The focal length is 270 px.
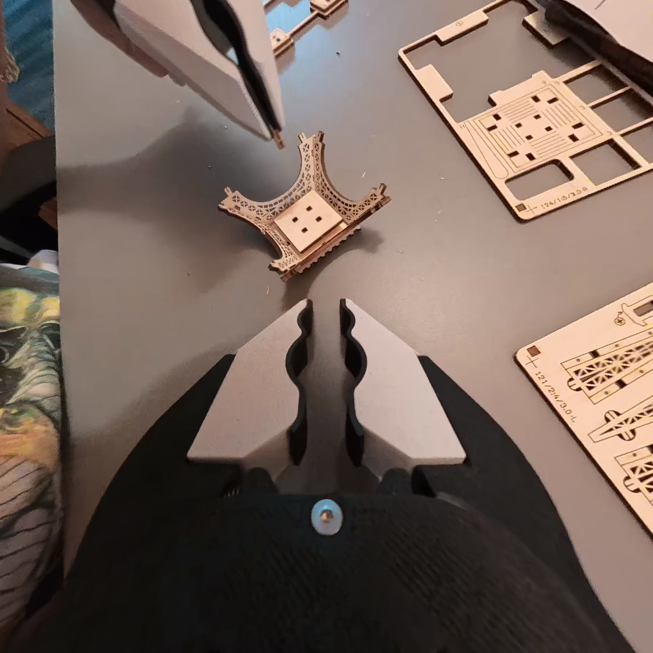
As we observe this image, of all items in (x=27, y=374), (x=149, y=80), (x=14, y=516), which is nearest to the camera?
(x=14, y=516)

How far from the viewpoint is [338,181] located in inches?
7.23

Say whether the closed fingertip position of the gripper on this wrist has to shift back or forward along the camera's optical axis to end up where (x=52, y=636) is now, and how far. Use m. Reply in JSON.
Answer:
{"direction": "back", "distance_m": 0.113}

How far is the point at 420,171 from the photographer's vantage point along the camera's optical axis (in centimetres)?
17.1

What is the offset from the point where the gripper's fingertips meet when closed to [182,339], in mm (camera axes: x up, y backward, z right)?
(-23, -23, -93)

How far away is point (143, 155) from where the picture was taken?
0.240 m

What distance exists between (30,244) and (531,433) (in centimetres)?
61.4

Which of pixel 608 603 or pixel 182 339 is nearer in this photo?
pixel 608 603

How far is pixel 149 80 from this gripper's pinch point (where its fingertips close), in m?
0.313

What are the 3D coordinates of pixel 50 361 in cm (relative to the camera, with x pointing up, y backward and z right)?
(-2.5, -19.4, -19.5)

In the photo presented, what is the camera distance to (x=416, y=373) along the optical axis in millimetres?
87

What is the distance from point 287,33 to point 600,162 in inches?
10.01

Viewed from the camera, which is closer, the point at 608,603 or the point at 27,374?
the point at 608,603

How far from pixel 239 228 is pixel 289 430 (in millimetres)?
163

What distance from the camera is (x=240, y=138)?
0.714ft

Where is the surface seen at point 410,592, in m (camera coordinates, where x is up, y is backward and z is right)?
(-0.040, -0.041, 0.013)

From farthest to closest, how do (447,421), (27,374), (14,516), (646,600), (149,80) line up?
(149,80)
(27,374)
(14,516)
(646,600)
(447,421)

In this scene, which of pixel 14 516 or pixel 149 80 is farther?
pixel 149 80

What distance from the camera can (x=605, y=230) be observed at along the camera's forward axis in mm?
136

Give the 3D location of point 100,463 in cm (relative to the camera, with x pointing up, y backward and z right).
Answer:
(-8.2, -16.4, -13.5)

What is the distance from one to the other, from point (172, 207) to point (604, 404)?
284mm

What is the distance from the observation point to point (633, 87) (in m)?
0.151

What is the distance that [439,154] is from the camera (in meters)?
0.171

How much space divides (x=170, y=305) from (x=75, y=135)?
24.5cm

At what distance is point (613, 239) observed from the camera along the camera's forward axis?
13.4cm

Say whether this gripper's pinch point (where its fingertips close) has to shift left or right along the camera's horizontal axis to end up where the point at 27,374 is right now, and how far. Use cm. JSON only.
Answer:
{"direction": "left", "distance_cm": 19.9}
